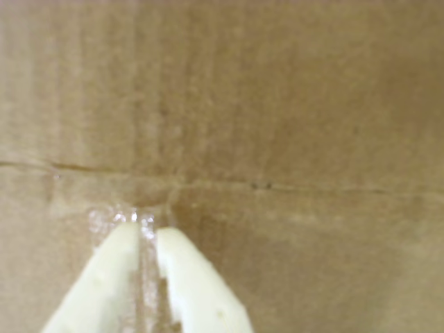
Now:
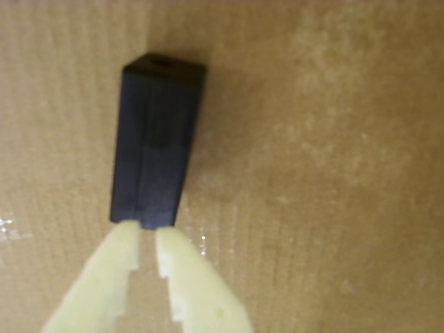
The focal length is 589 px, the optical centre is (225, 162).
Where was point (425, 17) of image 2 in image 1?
out of view
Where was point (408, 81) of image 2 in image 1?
out of view
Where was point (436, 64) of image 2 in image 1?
out of view
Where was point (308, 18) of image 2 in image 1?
out of view
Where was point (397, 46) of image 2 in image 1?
out of view
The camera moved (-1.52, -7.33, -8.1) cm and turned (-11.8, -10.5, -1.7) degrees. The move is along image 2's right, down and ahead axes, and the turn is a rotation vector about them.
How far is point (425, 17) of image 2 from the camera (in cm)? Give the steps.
In image 1: out of view, so can't triangulate
Depth ≈ 10.1 cm
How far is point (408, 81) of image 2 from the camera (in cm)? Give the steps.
In image 1: out of view, so can't triangulate
Depth ≈ 10.6 cm
